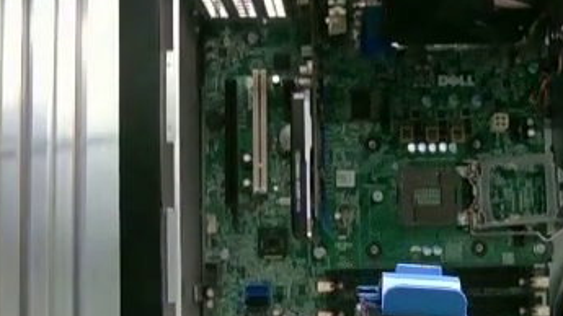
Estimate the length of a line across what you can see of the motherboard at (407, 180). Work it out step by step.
Actual size ≈ 24.7 cm
Edges: (205, 169), (560, 189)
Apparent size = √((560 - 205)² + (189 - 169)²) = 356 px
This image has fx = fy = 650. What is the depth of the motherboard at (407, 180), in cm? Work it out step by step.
Depth = focal length · actual size / apparent size = 650 · 24.7 / 356 = 45.1 cm
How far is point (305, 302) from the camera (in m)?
0.453
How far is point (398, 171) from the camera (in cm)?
46.0
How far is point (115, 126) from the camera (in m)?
0.471
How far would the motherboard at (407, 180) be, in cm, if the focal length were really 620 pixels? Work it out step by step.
Depth = focal length · actual size / apparent size = 620 · 24.7 / 356 = 43.0 cm
